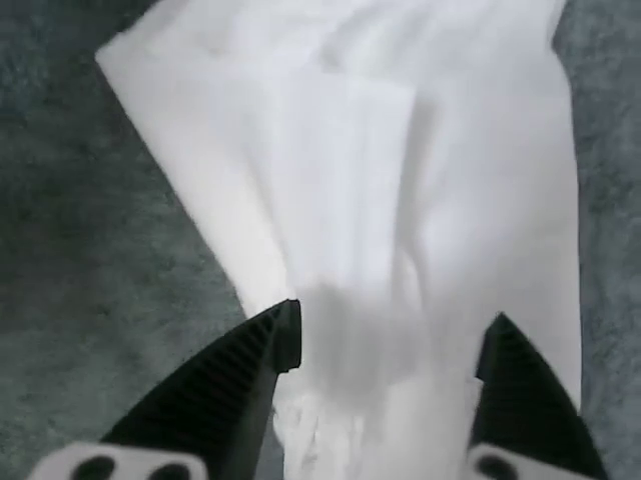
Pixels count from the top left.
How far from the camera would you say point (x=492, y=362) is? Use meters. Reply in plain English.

The camera is separated from point (x=492, y=362) by 0.102 m.

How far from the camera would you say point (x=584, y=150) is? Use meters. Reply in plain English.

The camera is separated from point (x=584, y=150) by 0.156 m.

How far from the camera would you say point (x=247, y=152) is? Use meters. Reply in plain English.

The camera is separated from point (x=247, y=152) by 0.153 m.

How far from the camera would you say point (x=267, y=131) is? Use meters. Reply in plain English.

The camera is separated from point (x=267, y=131) by 0.151 m.

